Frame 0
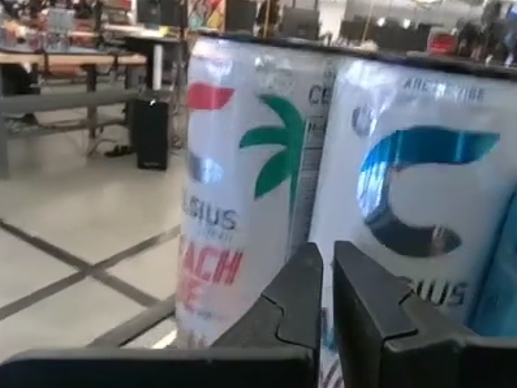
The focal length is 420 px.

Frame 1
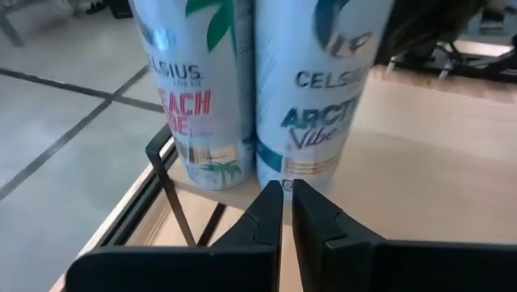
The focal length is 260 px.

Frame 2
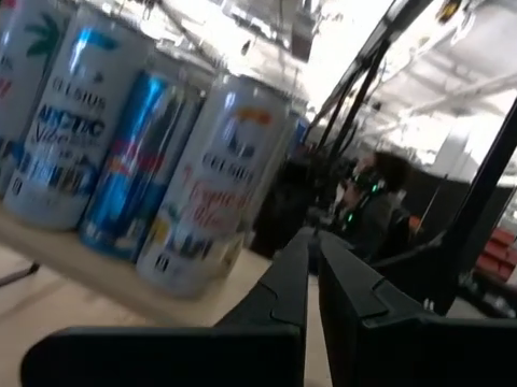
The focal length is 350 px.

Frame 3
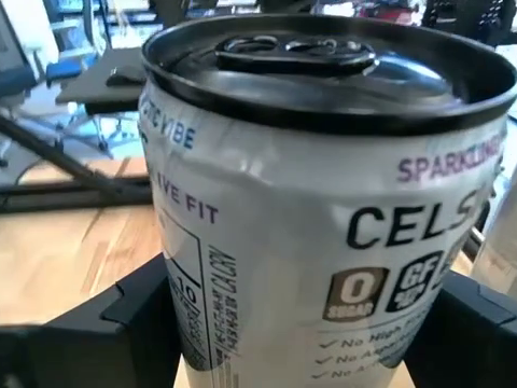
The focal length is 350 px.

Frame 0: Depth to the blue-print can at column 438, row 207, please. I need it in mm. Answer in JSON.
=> {"value_mm": 95}
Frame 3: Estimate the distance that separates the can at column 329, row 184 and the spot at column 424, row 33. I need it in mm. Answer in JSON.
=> {"value_mm": 53}
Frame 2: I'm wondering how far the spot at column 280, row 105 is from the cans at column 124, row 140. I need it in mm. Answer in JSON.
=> {"value_mm": 110}
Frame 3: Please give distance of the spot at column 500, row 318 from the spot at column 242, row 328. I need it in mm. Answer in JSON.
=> {"value_mm": 45}
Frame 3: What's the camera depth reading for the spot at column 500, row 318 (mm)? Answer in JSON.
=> {"value_mm": 61}
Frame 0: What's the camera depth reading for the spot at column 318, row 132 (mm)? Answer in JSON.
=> {"value_mm": 127}
